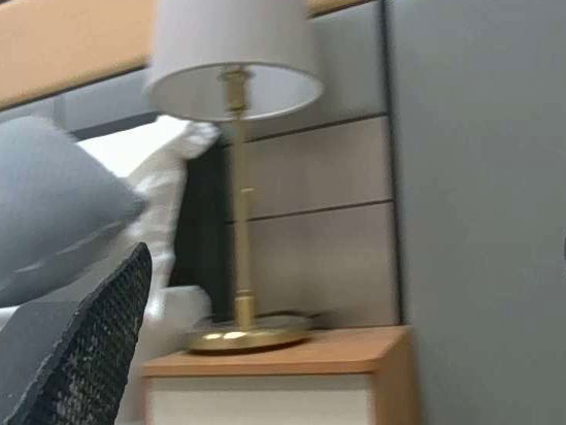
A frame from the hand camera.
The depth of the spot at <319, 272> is 38.8 in.
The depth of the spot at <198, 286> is 39.3 in.
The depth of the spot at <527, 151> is 31.8 in.
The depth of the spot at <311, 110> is 38.4 in.
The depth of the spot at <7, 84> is 52.6 in.
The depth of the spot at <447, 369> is 35.6 in.
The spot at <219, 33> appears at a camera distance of 29.7 in.
